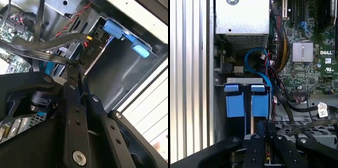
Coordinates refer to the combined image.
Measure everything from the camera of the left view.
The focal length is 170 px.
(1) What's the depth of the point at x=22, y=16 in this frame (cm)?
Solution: In this image, the depth of the point at x=22, y=16 is roughly 24.6 centimetres.
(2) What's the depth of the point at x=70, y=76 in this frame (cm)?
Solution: In this image, the depth of the point at x=70, y=76 is roughly 13.1 centimetres.
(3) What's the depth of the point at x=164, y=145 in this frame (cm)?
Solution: In this image, the depth of the point at x=164, y=145 is roughly 66.8 centimetres.
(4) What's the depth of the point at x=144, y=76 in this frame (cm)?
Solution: In this image, the depth of the point at x=144, y=76 is roughly 16.6 centimetres.
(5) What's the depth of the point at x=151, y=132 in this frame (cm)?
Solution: In this image, the depth of the point at x=151, y=132 is roughly 44.6 centimetres.
